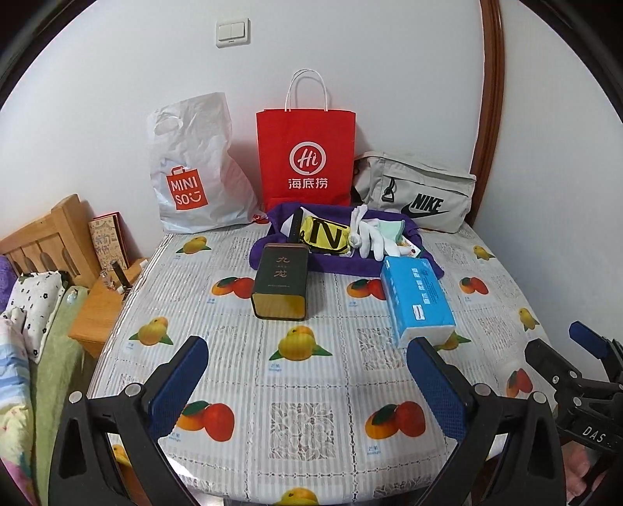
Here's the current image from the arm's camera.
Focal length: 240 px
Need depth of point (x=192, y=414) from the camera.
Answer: roughly 24.6 centimetres
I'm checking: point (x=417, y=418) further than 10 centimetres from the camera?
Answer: yes
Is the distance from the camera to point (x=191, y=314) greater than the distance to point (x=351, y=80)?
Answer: no
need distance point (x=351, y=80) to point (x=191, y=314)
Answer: roughly 67.7 centimetres
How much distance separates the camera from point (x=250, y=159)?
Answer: roughly 61.5 centimetres
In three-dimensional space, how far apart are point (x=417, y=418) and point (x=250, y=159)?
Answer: roughly 70.0 centimetres
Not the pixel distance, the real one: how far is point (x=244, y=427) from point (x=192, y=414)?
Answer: roughly 7.3 centimetres
